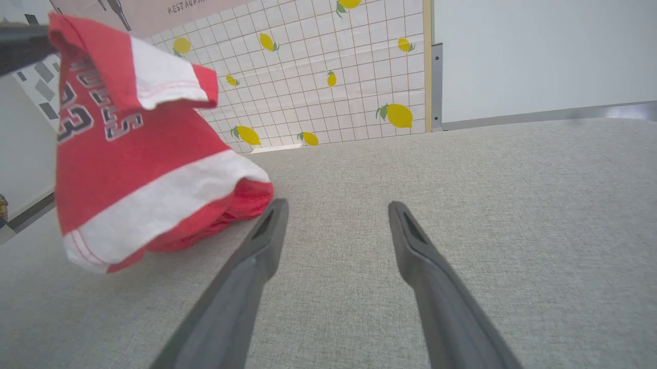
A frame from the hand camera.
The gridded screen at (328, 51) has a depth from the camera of 30.3in.
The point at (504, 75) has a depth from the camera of 33.6in.
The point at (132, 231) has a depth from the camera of 7.4in.
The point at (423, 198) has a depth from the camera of 9.7in.
